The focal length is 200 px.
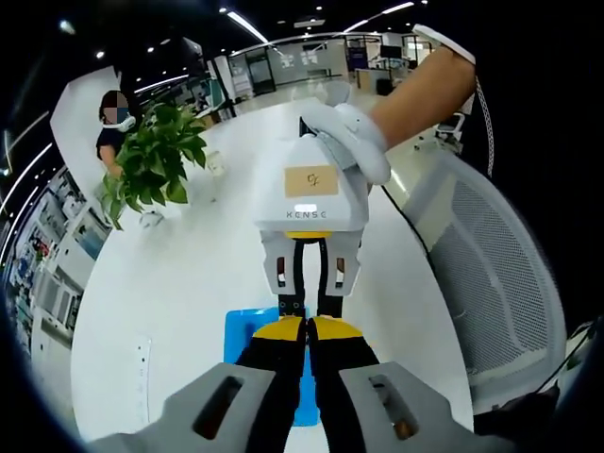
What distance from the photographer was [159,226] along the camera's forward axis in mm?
541

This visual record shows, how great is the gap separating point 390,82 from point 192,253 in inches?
205.12

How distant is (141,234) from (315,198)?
748 millimetres

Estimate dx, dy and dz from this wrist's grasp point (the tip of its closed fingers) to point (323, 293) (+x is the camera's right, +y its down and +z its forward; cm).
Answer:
(1.1, -0.2, 5.0)

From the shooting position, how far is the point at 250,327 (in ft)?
0.93

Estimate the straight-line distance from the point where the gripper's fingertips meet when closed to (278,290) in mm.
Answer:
60

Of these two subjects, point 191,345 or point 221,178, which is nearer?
point 191,345

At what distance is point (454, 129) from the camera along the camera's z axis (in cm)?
149.6

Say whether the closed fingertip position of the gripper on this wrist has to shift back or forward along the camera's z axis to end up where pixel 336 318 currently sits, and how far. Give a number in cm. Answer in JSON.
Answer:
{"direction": "forward", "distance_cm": 4.7}

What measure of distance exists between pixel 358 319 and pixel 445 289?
0.657ft

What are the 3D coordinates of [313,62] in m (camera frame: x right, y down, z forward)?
(0.209, -4.899, 4.424)

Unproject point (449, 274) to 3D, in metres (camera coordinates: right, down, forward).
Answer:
(0.276, 0.090, 0.306)

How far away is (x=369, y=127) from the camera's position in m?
0.09

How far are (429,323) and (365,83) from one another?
5.16 metres

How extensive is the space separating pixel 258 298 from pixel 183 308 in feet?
0.56

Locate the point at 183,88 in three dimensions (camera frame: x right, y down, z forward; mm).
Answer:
(-3647, -4133, 3963)

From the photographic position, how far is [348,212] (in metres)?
0.10

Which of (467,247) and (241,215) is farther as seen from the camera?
(241,215)

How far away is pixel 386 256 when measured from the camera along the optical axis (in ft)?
1.10

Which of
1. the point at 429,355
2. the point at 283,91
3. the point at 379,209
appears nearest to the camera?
the point at 429,355

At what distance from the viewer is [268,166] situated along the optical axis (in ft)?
0.33

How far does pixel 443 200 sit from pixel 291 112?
3.580ft

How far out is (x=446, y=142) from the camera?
1.73 metres

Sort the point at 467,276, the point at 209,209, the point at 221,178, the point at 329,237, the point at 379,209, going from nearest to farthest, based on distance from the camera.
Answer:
the point at 329,237, the point at 467,276, the point at 379,209, the point at 209,209, the point at 221,178

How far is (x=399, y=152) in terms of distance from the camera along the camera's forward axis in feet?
6.50

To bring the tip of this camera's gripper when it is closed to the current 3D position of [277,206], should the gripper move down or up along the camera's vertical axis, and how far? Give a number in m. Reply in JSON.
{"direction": "up", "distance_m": 0.069}
